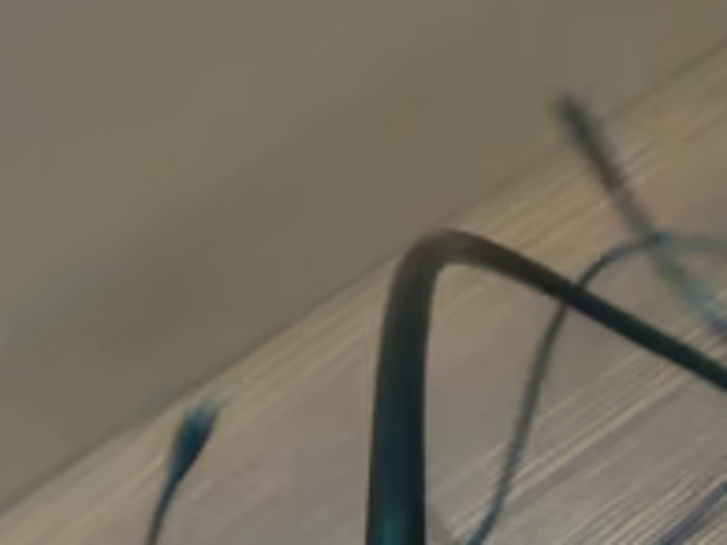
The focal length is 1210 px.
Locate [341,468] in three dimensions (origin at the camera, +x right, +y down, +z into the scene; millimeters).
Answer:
(-11, 100, 616)

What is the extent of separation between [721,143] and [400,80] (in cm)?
19.8

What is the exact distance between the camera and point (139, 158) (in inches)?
22.35

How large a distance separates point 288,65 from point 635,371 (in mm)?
230

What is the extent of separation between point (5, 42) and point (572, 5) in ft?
1.018

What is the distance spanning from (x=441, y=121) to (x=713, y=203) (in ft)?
0.515

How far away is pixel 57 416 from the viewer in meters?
0.634

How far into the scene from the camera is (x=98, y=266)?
0.593m

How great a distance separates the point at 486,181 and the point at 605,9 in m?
0.117

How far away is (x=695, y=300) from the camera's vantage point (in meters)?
0.626

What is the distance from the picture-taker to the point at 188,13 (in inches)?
21.06

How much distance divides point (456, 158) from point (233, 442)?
0.657 ft

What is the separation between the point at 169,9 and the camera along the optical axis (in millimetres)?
529

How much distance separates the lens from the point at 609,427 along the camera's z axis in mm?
592

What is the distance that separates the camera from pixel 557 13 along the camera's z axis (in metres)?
0.657

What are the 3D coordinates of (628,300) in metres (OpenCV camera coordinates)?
(0.141, 0.015, 0.636)

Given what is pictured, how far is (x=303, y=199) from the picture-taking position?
2.095 feet

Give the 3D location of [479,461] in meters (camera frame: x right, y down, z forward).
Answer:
(0.058, 0.094, 0.598)
